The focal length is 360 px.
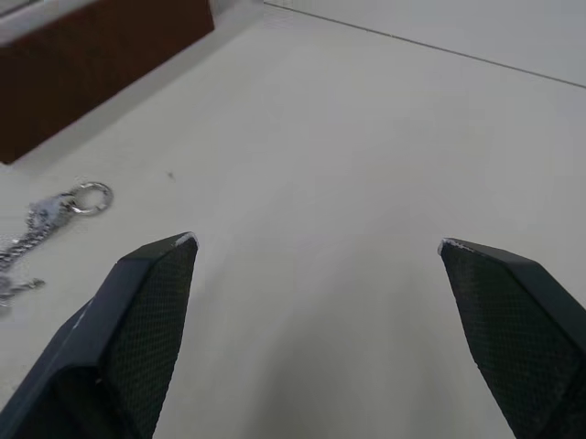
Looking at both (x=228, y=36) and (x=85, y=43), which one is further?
(x=228, y=36)

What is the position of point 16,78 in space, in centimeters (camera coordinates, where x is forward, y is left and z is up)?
(18.8, 14.5, 7.3)

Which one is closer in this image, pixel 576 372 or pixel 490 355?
pixel 576 372

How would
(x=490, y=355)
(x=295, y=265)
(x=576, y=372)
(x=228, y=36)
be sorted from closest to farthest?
(x=576, y=372) → (x=490, y=355) → (x=295, y=265) → (x=228, y=36)

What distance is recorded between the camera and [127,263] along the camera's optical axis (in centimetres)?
7.1

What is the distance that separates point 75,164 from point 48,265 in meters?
0.067

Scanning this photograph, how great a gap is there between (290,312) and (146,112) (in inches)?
6.66

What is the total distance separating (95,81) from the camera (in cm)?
22.0

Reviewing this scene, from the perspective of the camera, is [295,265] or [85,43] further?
[85,43]

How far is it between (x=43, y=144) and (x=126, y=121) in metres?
0.050

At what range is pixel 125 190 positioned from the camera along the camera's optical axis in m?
0.189

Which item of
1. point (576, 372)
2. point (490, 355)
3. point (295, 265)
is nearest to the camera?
point (576, 372)

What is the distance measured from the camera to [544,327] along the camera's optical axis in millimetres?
62

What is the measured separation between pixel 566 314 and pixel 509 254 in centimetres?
2.1

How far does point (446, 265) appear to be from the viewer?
0.331 ft

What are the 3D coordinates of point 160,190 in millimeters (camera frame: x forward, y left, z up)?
(187, 68, 14)

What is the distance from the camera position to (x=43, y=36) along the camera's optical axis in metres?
0.191

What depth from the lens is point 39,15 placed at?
18.9cm

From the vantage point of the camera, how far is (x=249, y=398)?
110 mm

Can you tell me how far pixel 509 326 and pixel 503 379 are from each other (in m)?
0.012

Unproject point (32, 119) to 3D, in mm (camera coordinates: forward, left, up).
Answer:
(200, 146, 55)

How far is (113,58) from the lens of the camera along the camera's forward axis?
0.223 metres

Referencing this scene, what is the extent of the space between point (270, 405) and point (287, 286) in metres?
0.043
